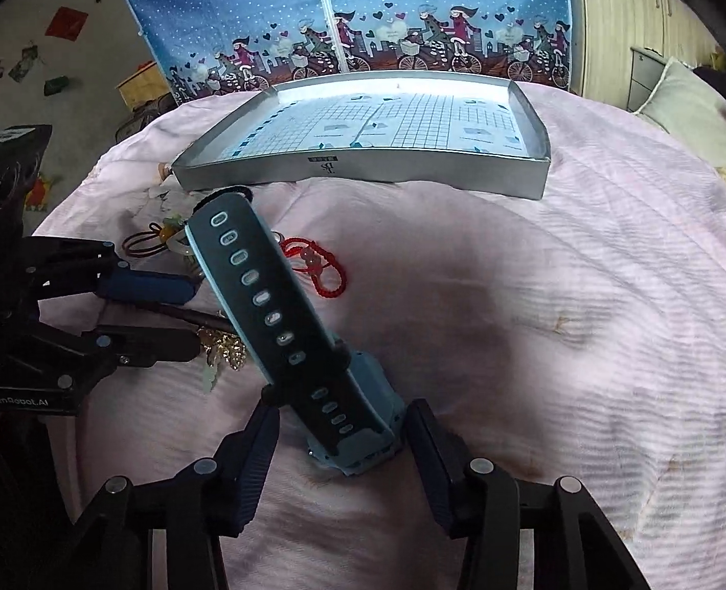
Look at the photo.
### Please identify which of point 481,353 and point 155,221 is nearest the camera.
Closer: point 481,353

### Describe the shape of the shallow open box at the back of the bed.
Rectangular

### Depth to the blue watch at 348,426, please.
Around 9 cm.

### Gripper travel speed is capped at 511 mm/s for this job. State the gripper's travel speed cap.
511 mm/s

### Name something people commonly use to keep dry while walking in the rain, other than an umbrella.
A raincoat

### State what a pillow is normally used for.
Resting the head on

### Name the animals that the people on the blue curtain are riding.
None; they are riding bicycles.

